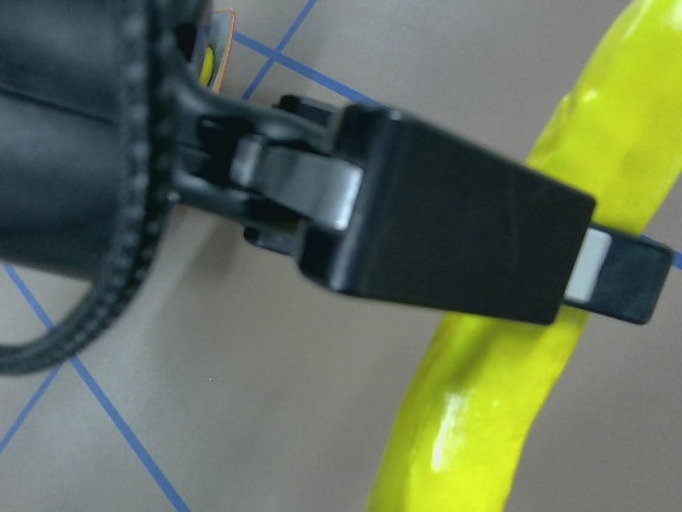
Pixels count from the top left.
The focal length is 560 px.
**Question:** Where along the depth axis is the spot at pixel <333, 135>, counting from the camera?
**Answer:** About 93 mm.

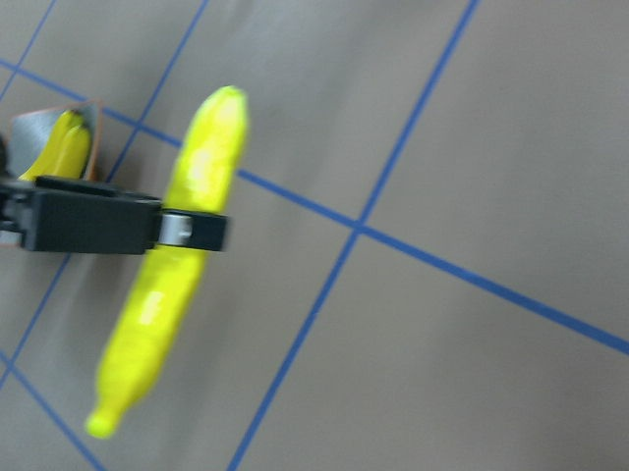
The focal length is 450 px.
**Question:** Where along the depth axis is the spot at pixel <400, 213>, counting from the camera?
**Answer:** About 472 mm.

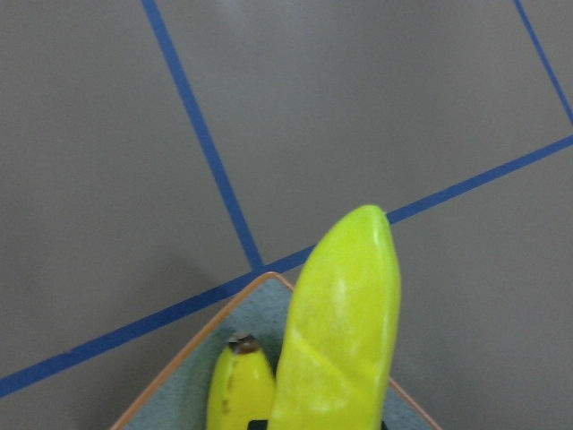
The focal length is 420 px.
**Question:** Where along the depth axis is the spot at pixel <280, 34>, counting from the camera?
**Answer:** About 354 mm.

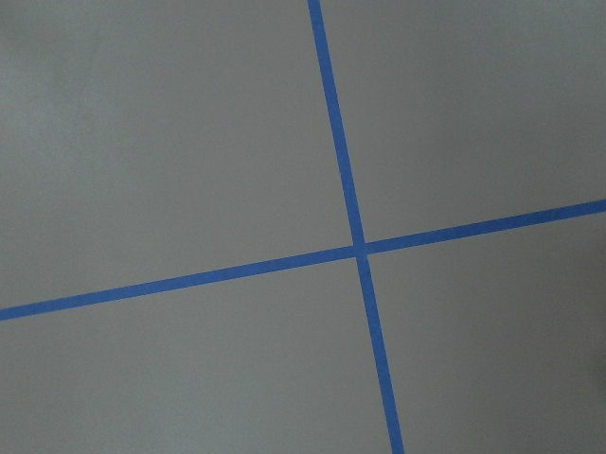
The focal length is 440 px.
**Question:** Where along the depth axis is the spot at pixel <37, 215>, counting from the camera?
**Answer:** About 393 mm.

